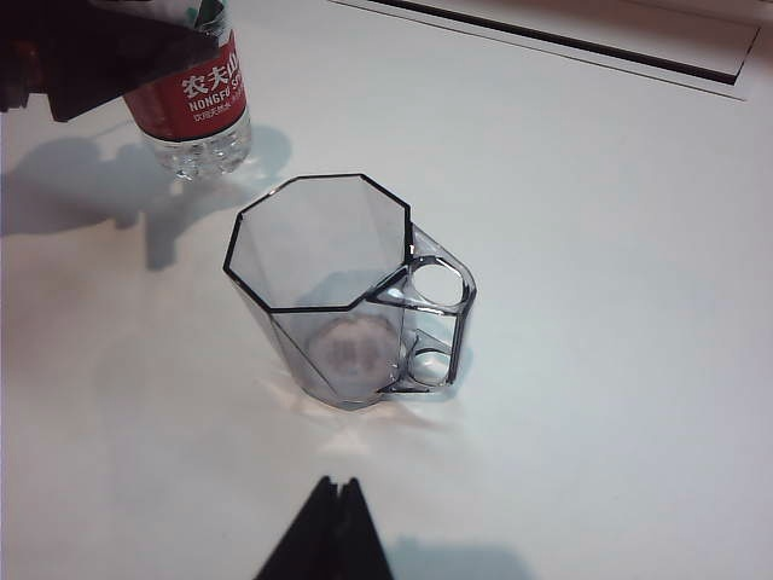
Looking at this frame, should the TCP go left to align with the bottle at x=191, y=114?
yes

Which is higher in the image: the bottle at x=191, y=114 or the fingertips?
the bottle at x=191, y=114

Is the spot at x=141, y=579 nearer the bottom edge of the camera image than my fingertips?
yes

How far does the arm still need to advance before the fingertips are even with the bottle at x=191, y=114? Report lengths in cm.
25.2

